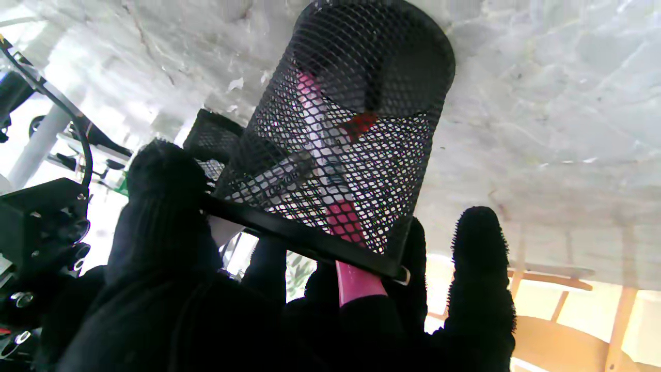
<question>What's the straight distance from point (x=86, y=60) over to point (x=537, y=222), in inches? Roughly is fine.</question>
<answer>That's roughly 18 in.</answer>
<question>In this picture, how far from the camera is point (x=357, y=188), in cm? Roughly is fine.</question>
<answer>Roughly 9 cm from the viewpoint.</answer>
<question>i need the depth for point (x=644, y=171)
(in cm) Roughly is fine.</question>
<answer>It's 14 cm away.</answer>
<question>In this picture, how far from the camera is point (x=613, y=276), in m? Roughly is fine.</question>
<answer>Approximately 0.30 m.</answer>
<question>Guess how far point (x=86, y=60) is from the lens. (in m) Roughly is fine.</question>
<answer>Depth: 0.28 m.</answer>
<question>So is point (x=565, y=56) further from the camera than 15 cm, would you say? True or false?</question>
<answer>false</answer>
